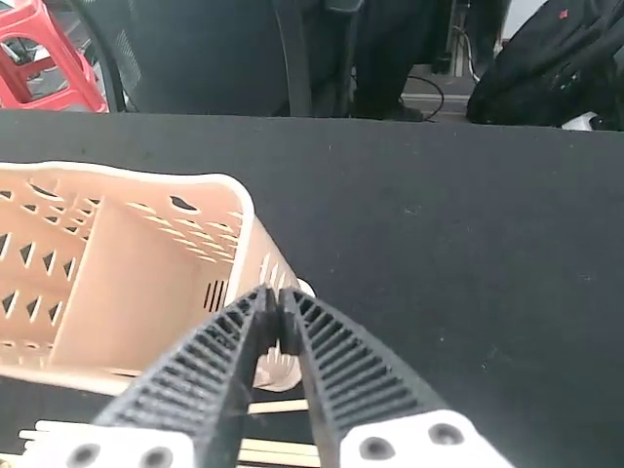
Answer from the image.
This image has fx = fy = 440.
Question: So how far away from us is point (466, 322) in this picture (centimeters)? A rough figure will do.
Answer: 28 centimeters.

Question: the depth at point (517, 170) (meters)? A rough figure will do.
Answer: 0.34 meters.

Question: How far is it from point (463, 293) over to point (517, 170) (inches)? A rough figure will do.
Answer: Somewhere around 5 inches.

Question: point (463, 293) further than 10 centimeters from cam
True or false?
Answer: True

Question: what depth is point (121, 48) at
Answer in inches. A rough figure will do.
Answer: 26 inches.

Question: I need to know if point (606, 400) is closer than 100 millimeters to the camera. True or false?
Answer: False

